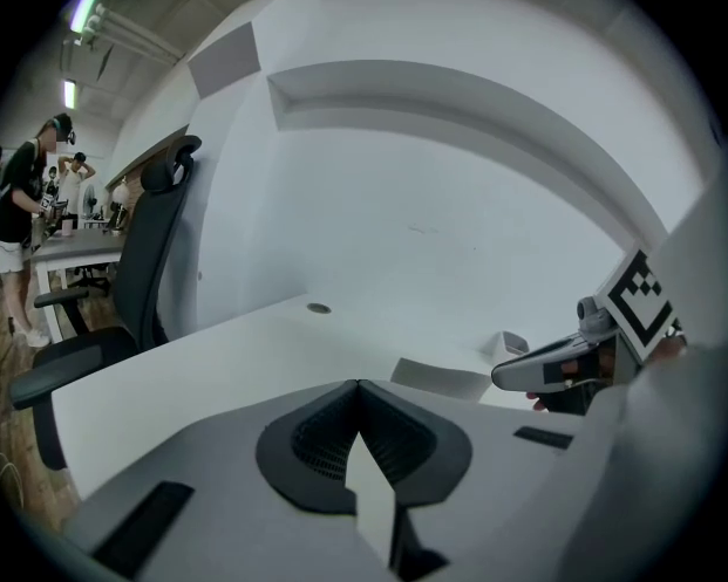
Q1. Which is closer to where the photo was taken from, the point at <349, 317> or the point at <232, 363>?
A1. the point at <232, 363>

Q2. Determine the distance from the point at <279, 342> to the point at <514, 224>. I need it in inches.
A2. approximately 25.6 inches

Q3. Please determine how far apart the point at <232, 363> and the point at <317, 350> are. I need it in inches.
A3. approximately 5.3 inches

Q4. Along the optical axis, what's the offset from the point at <279, 342> to the point at <514, 224>? I need it in inches.
A4. approximately 5.1 inches

